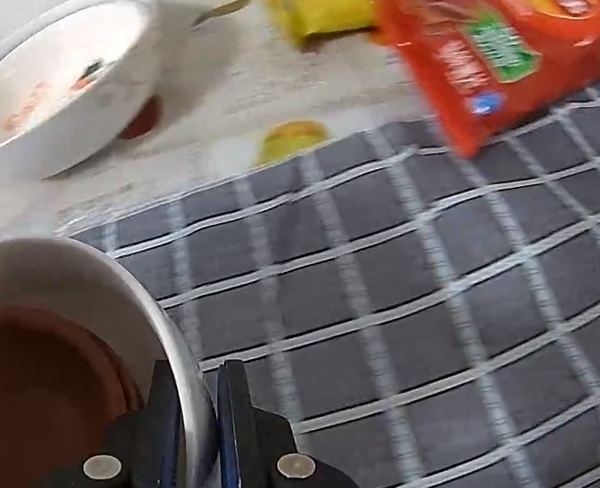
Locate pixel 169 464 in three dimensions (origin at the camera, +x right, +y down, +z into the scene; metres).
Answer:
(-0.023, 0.041, 0.080)

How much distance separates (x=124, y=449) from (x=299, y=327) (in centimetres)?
14.1

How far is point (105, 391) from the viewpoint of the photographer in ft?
0.377

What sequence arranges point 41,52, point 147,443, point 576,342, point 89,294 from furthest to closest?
point 41,52
point 576,342
point 89,294
point 147,443

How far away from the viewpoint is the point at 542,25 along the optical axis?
23.1 cm

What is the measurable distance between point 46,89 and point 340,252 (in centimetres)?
30.7

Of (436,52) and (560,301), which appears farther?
(436,52)

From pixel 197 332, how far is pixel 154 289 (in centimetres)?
3.7

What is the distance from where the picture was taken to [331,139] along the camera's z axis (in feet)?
0.887

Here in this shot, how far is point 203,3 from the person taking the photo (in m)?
0.401

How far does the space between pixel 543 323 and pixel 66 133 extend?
0.280 m

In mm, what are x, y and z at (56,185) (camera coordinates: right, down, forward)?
(-171, -43, 306)

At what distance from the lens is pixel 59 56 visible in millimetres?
362

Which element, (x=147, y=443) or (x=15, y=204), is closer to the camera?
(x=147, y=443)

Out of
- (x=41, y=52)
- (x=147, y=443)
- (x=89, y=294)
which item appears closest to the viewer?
(x=147, y=443)

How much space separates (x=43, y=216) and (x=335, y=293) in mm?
201

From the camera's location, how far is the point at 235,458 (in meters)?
0.083

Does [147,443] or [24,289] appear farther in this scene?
[24,289]

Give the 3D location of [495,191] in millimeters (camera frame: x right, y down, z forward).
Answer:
(102, -26, 230)

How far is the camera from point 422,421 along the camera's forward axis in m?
0.185

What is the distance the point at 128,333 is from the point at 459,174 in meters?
0.187

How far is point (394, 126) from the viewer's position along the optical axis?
10.41 inches

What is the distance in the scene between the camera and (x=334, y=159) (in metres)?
0.260
